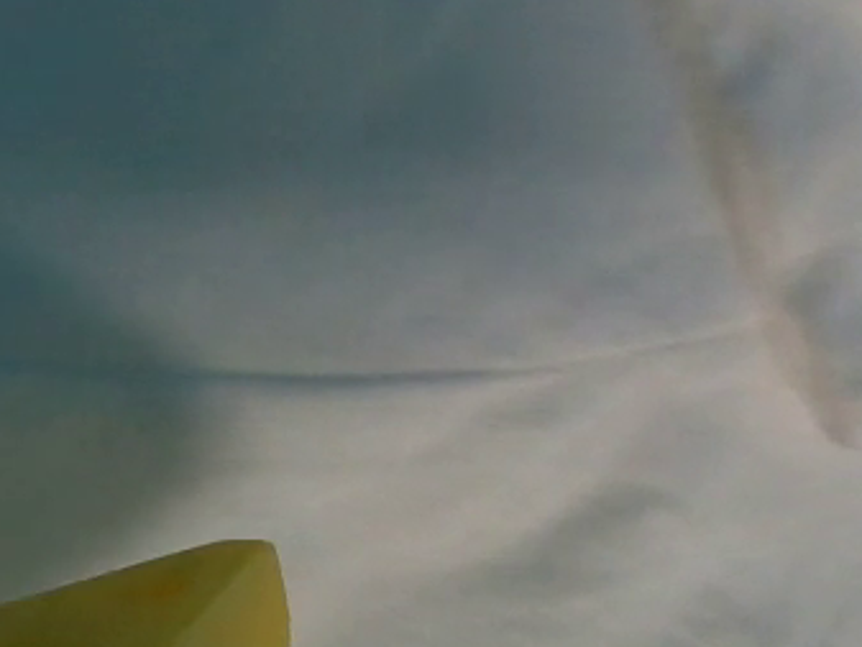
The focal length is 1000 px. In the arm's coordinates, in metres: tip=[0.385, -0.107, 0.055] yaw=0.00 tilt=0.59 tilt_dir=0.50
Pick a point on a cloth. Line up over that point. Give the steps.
Cloth: at (520, 131)
Going straight down, the gripper lands at: (414, 438)
Offset right in the picture ≈ 0.015 m
Offset up in the picture ≈ 0.039 m
Picture right, in the arm's axes = (cos(yaw), sin(yaw)) = (cos(0.00), sin(0.00)) = (1.000, 0.000)
Picture up, in the arm's axes = (-sin(yaw), cos(yaw)) = (0.000, 1.000)
Move = offset right × picture right + offset up × picture up = 0.015 × (1.000, 0.000) + 0.039 × (0.000, 1.000) = (0.015, 0.039) m
Target = tip + move = (0.385, -0.107) + (0.015, 0.039) = (0.400, -0.068) m
Length of the move = √(0.015² + 0.039²) = 0.042 m
Lined up before moving (within 0.02 m)? 0.042 ≥ 0.02, so no
